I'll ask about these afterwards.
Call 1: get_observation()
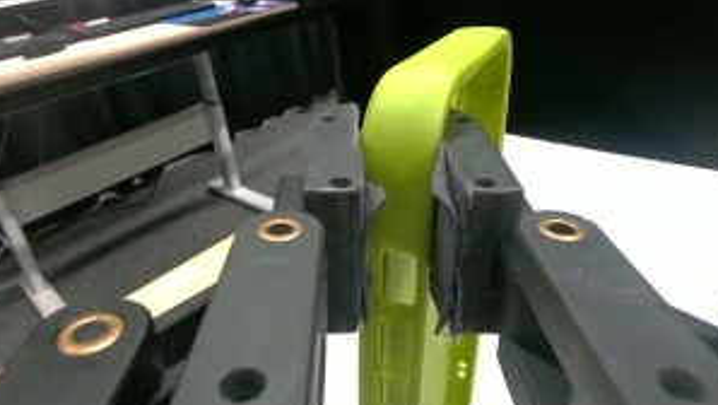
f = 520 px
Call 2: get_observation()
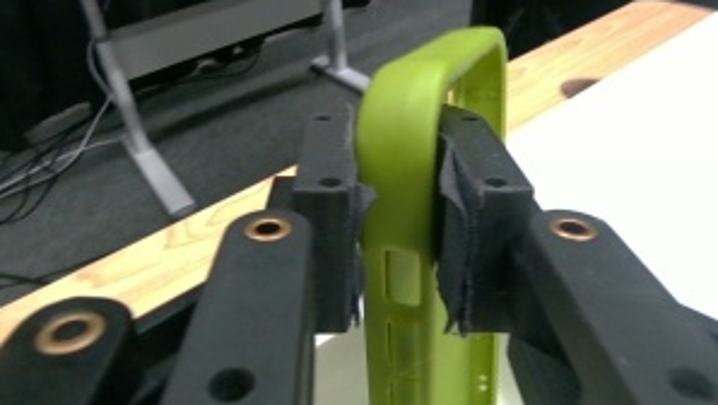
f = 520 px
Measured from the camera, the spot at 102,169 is 159.7 centimetres away.
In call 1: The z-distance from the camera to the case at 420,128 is 9.9 centimetres.
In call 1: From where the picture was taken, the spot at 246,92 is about 252.5 centimetres away.
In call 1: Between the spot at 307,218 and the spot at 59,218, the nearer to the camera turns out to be the spot at 307,218.
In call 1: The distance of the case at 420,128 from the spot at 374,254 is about 2.6 centimetres.
